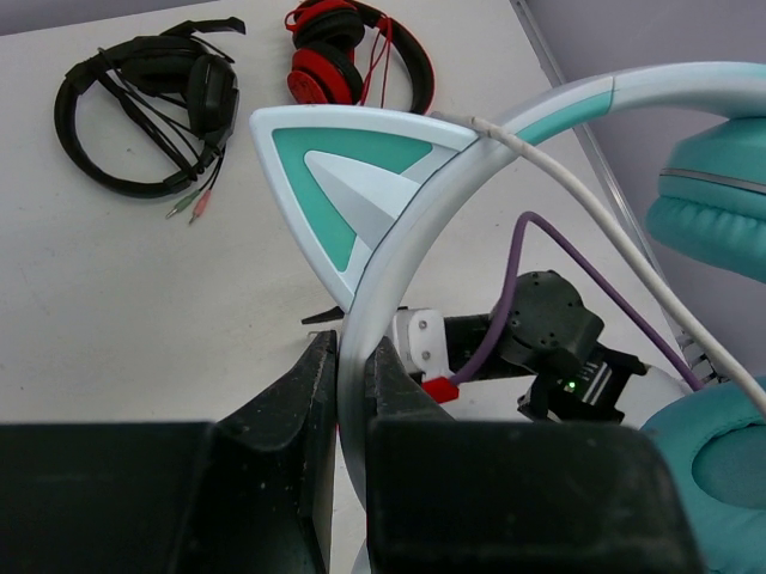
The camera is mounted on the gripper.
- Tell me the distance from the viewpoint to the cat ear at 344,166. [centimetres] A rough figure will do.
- About 12 centimetres from the camera.
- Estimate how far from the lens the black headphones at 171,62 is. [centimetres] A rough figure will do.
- It's roughly 49 centimetres from the lens.
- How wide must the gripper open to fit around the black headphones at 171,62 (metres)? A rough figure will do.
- Probably around 0.19 metres.
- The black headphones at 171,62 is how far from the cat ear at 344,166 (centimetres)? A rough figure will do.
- Best guess: 48 centimetres.
